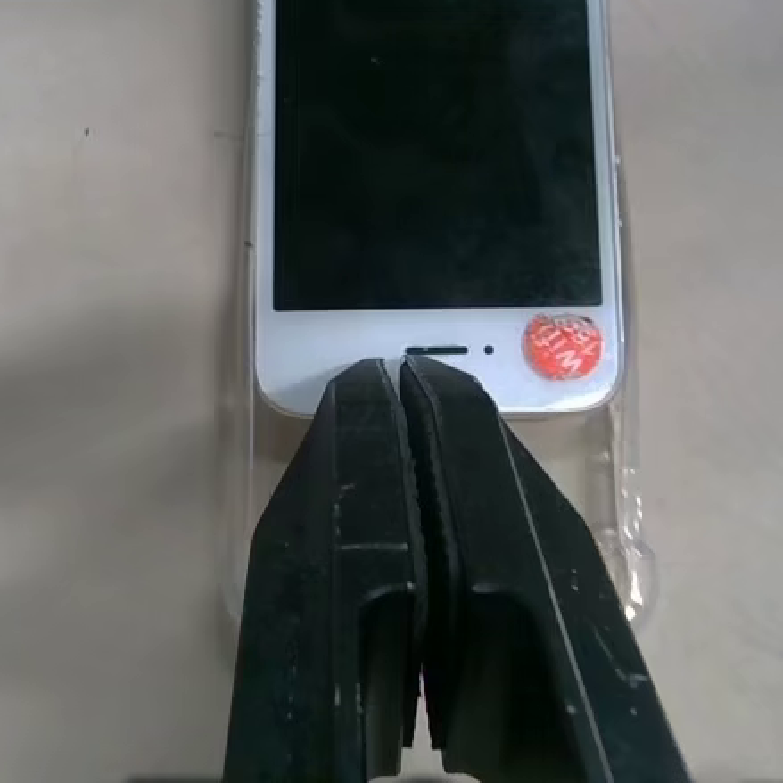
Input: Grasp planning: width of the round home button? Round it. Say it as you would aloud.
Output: one centimetre
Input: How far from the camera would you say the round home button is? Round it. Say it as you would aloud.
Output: ten centimetres
